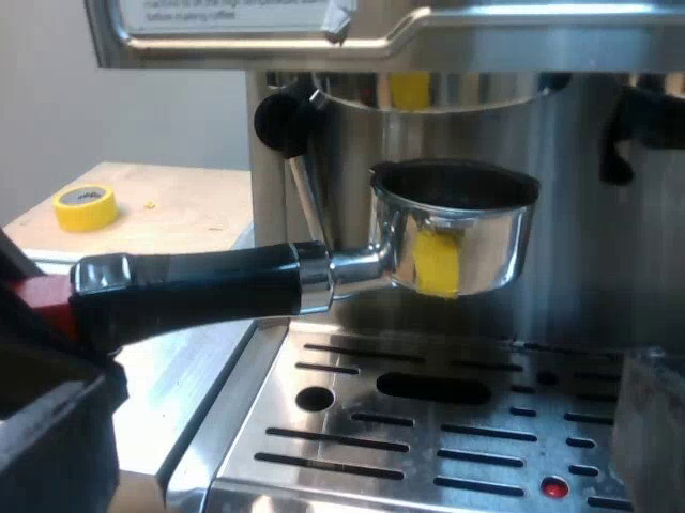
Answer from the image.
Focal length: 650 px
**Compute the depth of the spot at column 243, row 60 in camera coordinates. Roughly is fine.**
Approximately 0.19 m.

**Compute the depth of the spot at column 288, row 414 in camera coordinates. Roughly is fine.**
Approximately 0.31 m.

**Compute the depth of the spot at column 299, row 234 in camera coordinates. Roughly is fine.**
Approximately 0.35 m.

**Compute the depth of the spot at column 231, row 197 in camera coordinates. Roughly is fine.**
Approximately 0.68 m.

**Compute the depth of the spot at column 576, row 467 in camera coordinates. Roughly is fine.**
Approximately 0.28 m.

